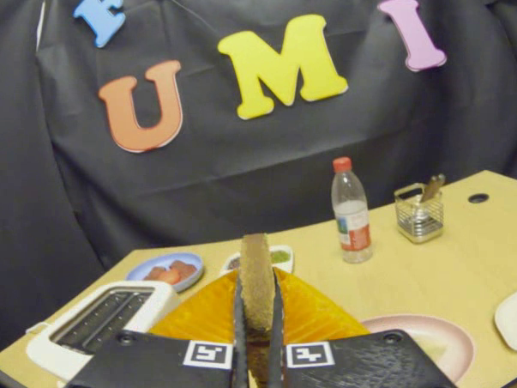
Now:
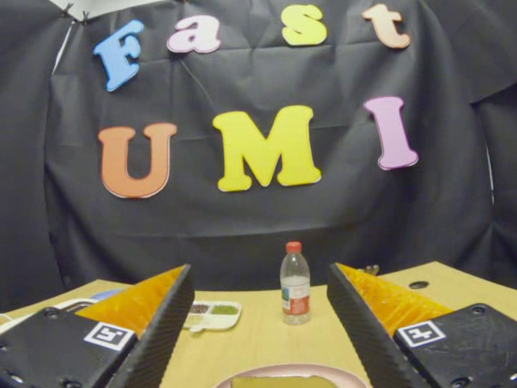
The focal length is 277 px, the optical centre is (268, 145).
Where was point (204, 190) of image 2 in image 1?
[224, 123]
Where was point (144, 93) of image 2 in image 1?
[137, 38]
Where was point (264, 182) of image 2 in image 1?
[287, 100]
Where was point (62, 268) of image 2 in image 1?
[96, 247]
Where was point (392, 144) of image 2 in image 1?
[416, 44]
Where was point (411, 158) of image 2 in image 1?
[440, 57]
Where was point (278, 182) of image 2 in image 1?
[302, 98]
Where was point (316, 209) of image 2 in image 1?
[351, 122]
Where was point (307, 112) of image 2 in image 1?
[318, 20]
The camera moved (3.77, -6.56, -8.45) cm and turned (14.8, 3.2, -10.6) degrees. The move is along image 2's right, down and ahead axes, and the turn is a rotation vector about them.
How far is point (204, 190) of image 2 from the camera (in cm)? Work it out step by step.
In image 1: (224, 123)
Lens distortion: too large to triangulate
Depth ≈ 92.2 cm
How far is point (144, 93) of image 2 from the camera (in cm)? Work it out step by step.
In image 1: (137, 38)
Lens distortion: too large to triangulate
Depth ≈ 100.6 cm
